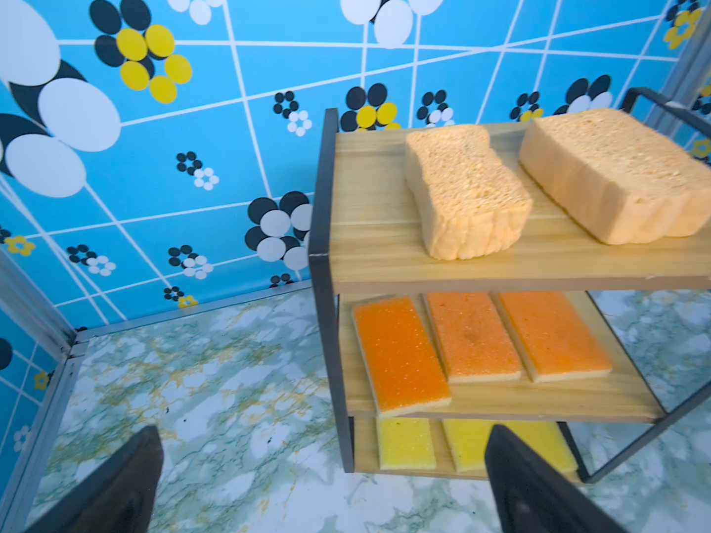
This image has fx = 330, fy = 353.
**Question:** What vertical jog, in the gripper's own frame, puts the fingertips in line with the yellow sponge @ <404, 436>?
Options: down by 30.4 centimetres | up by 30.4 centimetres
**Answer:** down by 30.4 centimetres

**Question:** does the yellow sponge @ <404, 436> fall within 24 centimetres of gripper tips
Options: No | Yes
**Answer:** No

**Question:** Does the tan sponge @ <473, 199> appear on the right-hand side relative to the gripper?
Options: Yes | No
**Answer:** Yes

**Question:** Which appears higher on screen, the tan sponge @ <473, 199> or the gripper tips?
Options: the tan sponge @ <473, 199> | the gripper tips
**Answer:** the tan sponge @ <473, 199>

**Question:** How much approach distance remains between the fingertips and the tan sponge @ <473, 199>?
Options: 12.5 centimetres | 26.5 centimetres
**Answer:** 12.5 centimetres

